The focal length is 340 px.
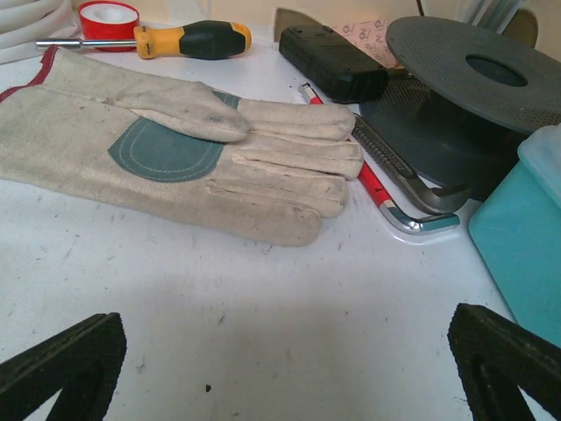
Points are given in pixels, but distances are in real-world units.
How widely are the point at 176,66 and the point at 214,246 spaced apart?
8.03 inches

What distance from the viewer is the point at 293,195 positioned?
216 mm

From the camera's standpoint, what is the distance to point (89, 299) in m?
0.16

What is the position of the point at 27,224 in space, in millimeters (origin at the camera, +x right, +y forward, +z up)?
(-134, 180, -8)

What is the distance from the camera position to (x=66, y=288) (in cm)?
16.2

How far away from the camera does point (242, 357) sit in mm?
159

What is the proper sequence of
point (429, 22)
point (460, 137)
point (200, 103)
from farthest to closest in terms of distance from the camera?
point (429, 22), point (460, 137), point (200, 103)

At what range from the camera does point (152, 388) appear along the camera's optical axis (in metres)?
0.14

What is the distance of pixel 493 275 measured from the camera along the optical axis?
215mm

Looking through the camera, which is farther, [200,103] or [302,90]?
[302,90]

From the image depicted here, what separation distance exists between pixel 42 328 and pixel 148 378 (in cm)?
5.3

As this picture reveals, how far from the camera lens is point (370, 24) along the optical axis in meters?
0.40

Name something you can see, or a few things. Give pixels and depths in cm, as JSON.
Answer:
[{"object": "work glove", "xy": [175, 149], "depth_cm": 22.6}]

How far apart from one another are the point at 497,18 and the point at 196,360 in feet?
1.54

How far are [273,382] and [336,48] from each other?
0.30 meters

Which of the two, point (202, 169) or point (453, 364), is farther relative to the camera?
point (202, 169)

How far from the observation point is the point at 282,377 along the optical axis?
156 mm

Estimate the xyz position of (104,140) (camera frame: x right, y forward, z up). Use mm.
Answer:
(-112, 219, 44)
